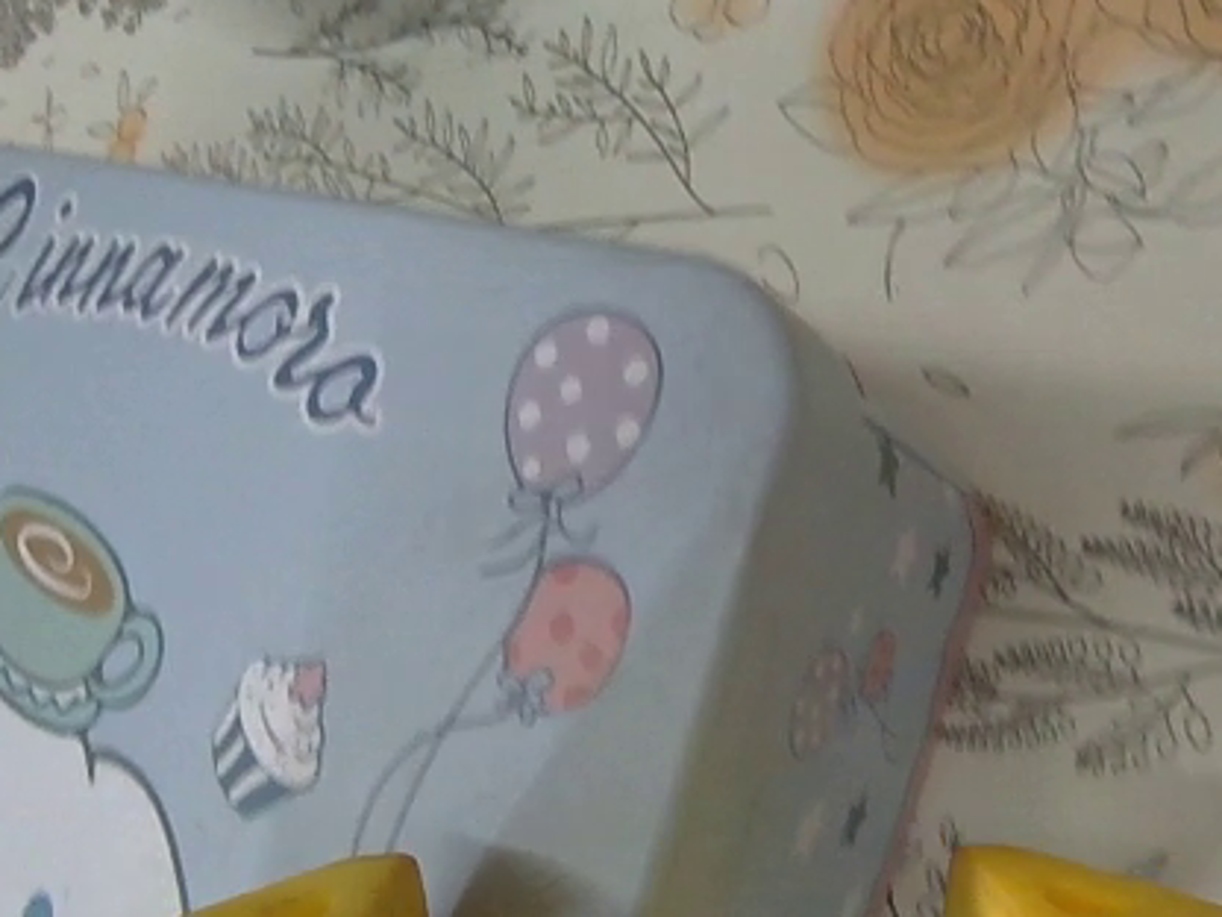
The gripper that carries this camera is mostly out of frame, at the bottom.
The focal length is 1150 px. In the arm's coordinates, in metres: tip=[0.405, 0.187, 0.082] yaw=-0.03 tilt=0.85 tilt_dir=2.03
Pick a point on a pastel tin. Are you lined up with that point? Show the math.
Pastel tin: pixel (236, 536)
Going straight down, the gripper lands at: (687, 906)
Error right in the picture ≈ -0.045 m
Error up in the picture ≈ 0.035 m
Picture right, in the arm's axes = (cos(yaw), sin(yaw)) = (cos(-0.03), sin(-0.03)) = (1.000, -0.030)
Picture up, in the arm's axes = (-sin(yaw), cos(yaw)) = (0.030, 1.000)
Move = error right × picture right + error up × picture up = -0.045 × (1.000, -0.030) + 0.035 × (0.030, 1.000) = (-0.044, 0.036) m
New position = tip + move = (0.405, 0.187) + (-0.044, 0.036) = (0.361, 0.223) m
Distance to move = √((-0.044)² + 0.036²) = 0.057 m
Lined up (within 0.02 m)? 0.057 ≥ 0.02, so no
